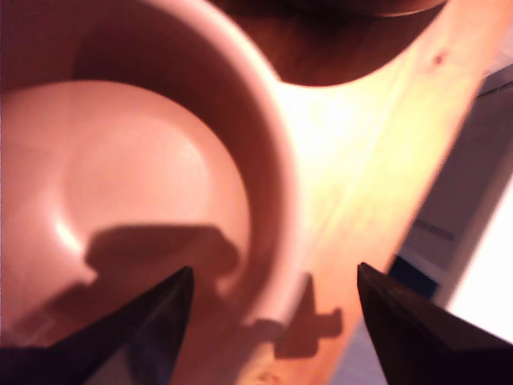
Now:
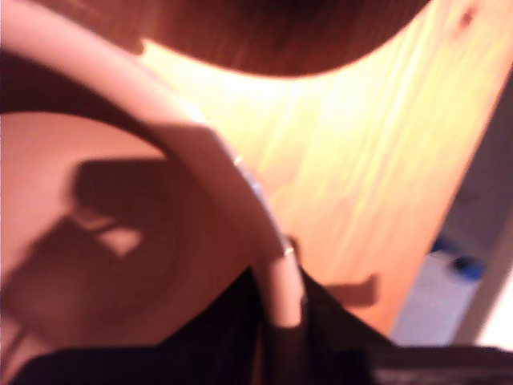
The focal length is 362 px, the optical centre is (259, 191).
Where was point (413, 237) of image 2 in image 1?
[392, 230]
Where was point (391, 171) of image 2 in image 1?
[377, 171]
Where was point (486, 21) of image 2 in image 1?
[453, 62]
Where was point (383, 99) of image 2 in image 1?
[373, 111]
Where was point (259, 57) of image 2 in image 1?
[281, 67]
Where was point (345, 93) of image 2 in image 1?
[344, 103]
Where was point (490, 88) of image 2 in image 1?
[456, 114]
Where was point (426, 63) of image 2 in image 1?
[407, 89]
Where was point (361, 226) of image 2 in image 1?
[350, 215]
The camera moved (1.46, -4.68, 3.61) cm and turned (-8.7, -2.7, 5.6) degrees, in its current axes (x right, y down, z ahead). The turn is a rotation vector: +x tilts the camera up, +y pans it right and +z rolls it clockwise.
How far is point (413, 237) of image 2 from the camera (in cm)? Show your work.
Same point in image 1: (392, 230)
Lens distortion: small
Without the rotation = (392, 230) rotated by (8.7, 2.7, -5.6) degrees = (412, 161)
Disparity in y = 161 - 237 = -76 px
Pixels from centre = 161 - 191 = -30 px
Depth = (focal length * move down - pixels from centre * move ahead) / disparity = (362 * (-4.68) - (-30) * 3.61) / (-76) = (-1694.16 - (-108.3)) / (-76) = -1585.86 / (-76) = 20.9 cm
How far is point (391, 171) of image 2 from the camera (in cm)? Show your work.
Same point in image 1: (377, 171)
Lens distortion: small
Without the rotation = (377, 171) rotated by (8.7, 2.7, -5.6) degrees = (394, 101)
Disparity in y = 101 - 171 = -70 px
Pixels from centre = 101 - 191 = -90 px
Depth = (focal length * move down - pixels from centre * move ahead) / disparity = (362 * (-4.68) - (-90) * 3.61) / (-70) = (-1694.16 - (-324.9)) / (-70) = -1369.26 / (-70) = 19.6 cm
